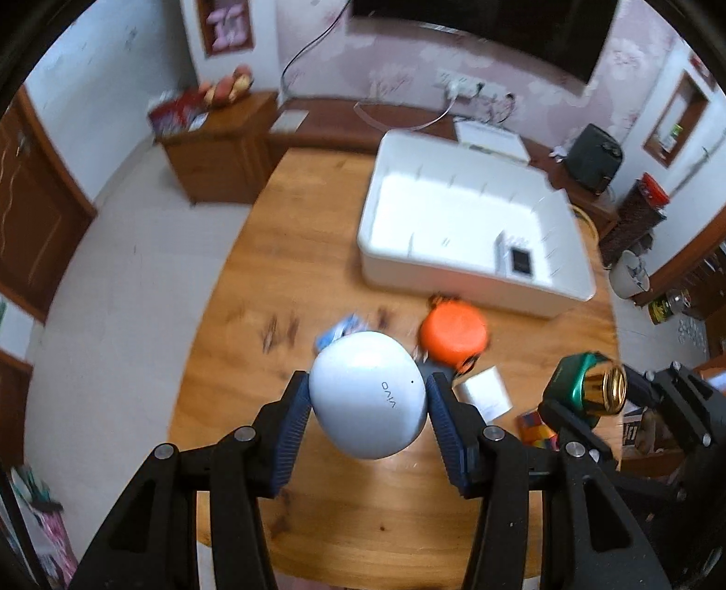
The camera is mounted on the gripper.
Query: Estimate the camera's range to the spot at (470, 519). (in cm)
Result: 23.3 cm
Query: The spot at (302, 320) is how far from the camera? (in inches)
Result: 13.2 in
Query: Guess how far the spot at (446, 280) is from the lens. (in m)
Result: 0.312 m
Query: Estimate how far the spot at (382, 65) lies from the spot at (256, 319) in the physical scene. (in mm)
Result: 1264 mm
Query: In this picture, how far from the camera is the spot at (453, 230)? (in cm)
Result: 40.8 cm
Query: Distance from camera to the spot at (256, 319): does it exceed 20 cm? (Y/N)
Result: Y
